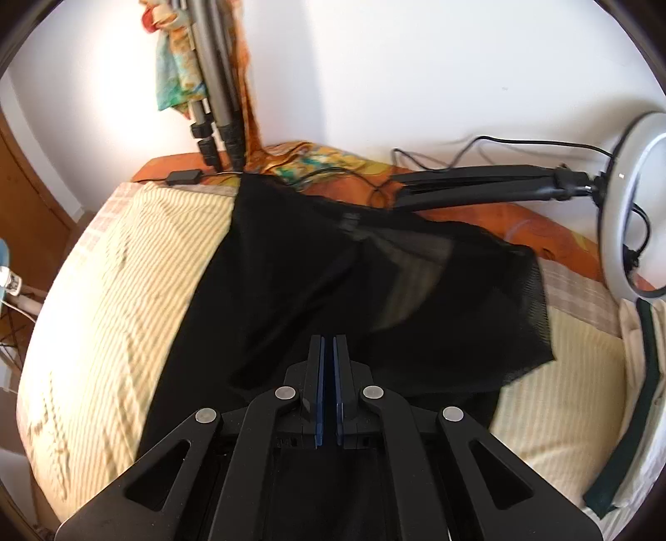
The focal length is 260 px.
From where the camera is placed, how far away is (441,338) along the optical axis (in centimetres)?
14.8

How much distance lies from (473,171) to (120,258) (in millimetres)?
381

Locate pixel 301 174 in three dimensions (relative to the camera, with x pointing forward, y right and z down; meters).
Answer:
(0.250, -0.030, -0.106)

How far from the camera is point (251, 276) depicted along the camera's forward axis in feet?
0.587

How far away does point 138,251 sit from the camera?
0.737ft

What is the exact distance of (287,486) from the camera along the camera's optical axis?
0.389ft

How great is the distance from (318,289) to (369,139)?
0.581 ft

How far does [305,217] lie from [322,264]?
1.86 inches

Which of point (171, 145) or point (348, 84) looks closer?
point (348, 84)

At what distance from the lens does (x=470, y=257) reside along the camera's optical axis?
17.8 cm

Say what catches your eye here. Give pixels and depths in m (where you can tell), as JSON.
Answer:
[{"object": "ring light", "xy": [633, 208]}, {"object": "bed", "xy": [117, 283], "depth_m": 0.207}, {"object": "colourful cloth", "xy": [179, 79]}]

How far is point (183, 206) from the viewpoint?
0.247m

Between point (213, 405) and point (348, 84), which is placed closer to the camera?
point (213, 405)

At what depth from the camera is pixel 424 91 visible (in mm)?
174

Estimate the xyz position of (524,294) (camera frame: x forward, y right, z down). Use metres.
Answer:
(0.147, 0.142, 0.014)

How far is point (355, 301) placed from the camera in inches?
6.60

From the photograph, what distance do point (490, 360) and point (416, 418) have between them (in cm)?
9.9

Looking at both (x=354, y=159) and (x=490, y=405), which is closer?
(x=490, y=405)
